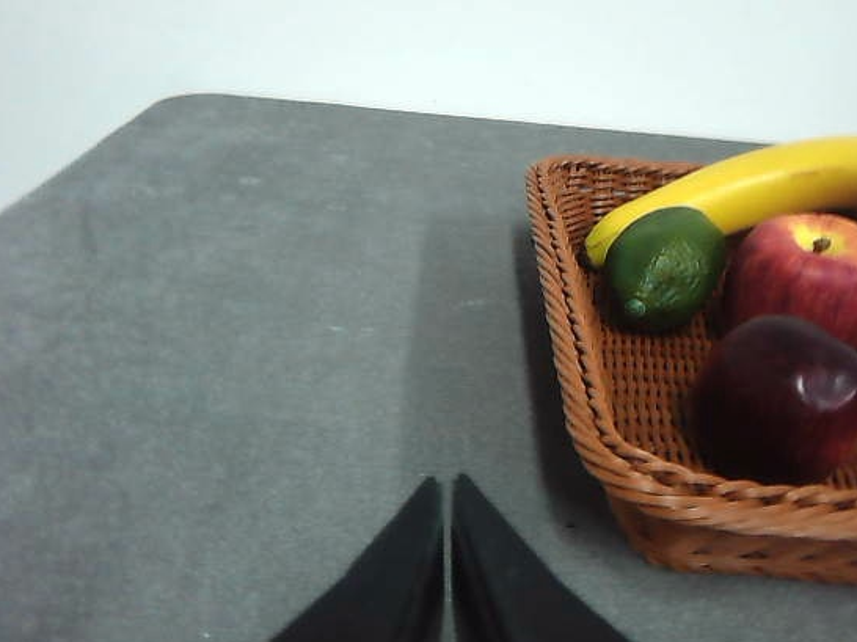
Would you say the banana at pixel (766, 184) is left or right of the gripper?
right

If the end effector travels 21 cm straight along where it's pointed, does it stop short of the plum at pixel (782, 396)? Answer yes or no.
no

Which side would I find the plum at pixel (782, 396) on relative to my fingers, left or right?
right

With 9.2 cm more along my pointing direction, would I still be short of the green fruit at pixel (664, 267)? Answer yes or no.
yes

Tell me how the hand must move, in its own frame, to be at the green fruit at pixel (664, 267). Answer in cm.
right by 10.4 cm, down by 2.4 cm, forward by 23.0 cm

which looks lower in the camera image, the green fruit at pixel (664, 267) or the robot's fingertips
the robot's fingertips

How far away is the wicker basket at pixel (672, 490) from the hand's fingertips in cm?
11.2 cm

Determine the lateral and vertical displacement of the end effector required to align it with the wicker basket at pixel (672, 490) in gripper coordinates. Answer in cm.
right by 6.5 cm, down by 4.9 cm

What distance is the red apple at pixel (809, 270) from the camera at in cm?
31.8 cm

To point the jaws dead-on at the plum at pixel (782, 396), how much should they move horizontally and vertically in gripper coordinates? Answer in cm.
right by 11.7 cm, down by 4.1 cm

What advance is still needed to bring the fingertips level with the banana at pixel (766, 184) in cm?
29.8 cm

